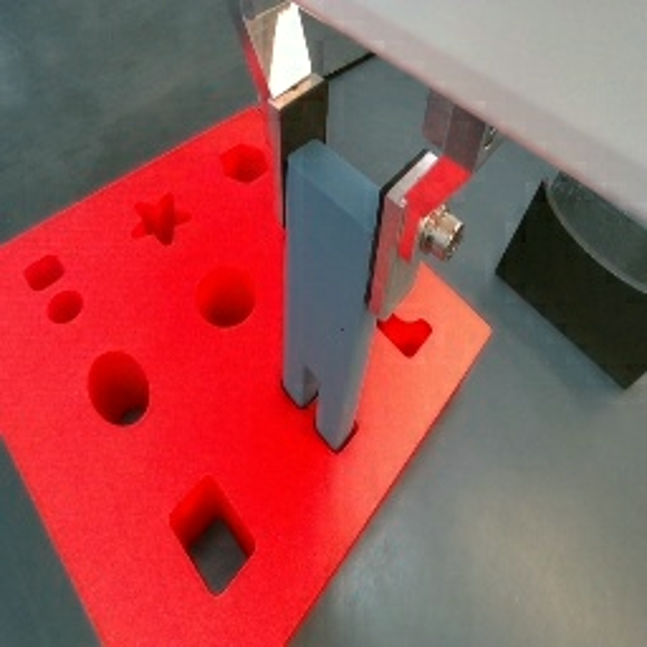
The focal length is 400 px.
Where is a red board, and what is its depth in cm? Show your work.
Pixel: (157, 294)
Edge pixels: (26, 235), (355, 538)
Span in the image = √((355 − 26)² + (538 − 235)²) = 447 px
Real span ≈ 22.9 cm
Depth = focal length × real span / span in the image = 400 × 22.9 / 447 = 20.5 cm
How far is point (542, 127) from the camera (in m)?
0.07
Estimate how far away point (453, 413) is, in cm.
27.0
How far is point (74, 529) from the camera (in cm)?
16.6
